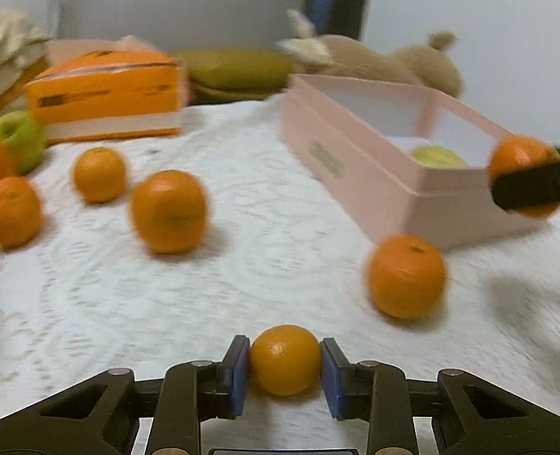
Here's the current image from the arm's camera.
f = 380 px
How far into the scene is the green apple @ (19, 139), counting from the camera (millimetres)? 254 mm
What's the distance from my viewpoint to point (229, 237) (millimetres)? 236 mm
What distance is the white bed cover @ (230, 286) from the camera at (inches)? 7.9 in
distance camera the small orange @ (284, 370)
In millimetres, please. 130 mm
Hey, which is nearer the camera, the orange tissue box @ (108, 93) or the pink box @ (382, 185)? the pink box
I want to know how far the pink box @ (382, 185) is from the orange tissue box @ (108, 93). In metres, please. 0.256 m
